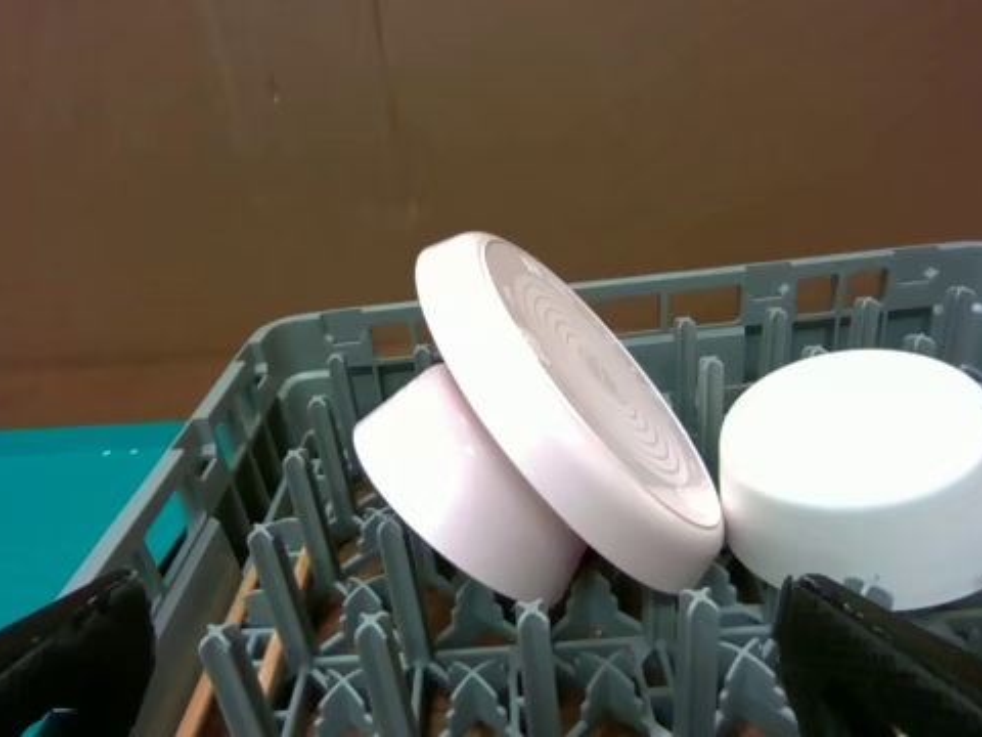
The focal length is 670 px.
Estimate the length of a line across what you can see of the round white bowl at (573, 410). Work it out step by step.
Actual span ~ 16.2 cm
Opposite edges: (440, 242), (700, 574)
Apparent span = sqrt((700 - 440)**2 + (574 - 242)**2) = 422 px
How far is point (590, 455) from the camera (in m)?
0.216
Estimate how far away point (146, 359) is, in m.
0.691
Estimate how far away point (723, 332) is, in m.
0.442
